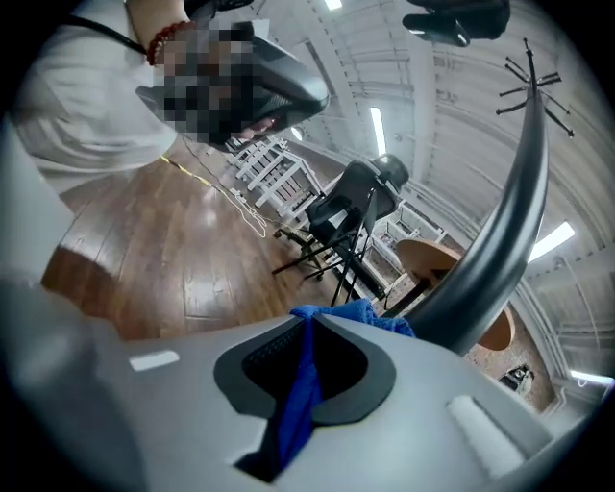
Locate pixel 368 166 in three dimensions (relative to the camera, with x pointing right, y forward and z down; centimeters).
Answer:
(43.8, 95.8, -57.0)

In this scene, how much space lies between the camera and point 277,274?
0.824 meters

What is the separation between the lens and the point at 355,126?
295.1cm

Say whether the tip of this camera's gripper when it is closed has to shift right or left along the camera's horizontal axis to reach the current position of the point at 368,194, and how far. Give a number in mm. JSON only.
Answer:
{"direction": "right", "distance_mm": 466}

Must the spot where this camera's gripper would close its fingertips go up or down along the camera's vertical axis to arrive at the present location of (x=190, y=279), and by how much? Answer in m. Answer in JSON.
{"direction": "down", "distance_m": 0.049}

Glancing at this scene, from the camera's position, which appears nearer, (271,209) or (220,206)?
(220,206)

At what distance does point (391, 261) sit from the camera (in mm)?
2603

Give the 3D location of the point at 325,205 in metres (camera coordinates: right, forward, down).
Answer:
(0.134, 1.194, -0.324)

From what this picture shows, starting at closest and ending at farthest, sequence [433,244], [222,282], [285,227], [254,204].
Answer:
[222,282]
[433,244]
[254,204]
[285,227]

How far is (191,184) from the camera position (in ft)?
2.201

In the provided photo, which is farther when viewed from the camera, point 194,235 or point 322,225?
point 322,225

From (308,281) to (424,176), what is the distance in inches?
124.15

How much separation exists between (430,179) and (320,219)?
10.152 feet

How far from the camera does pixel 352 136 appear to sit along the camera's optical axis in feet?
11.251

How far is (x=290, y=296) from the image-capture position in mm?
762

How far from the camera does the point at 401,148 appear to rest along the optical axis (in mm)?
2523

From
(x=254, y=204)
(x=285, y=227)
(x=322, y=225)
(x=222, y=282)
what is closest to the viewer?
(x=222, y=282)

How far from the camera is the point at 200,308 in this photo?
0.996 ft

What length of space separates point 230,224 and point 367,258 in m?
2.768

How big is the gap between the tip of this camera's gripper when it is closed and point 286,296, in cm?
67.0

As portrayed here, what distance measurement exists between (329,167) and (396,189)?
412.6 cm

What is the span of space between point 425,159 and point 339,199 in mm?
2365

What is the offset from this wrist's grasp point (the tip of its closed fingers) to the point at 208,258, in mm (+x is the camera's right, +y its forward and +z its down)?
(-354, 347, 2)

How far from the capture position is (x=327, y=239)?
3.945 ft

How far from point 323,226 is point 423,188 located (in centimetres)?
275.4

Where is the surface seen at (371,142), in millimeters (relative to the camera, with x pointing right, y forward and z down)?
(1578, 3089, -2572)
